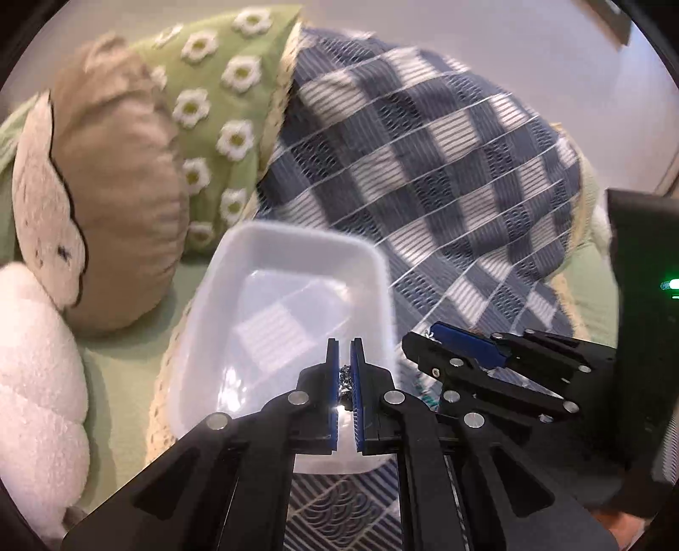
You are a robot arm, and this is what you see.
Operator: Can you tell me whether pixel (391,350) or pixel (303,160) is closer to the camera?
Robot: pixel (391,350)
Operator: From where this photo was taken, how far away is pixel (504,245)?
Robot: 463 mm
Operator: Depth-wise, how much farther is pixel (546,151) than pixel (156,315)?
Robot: 61 mm
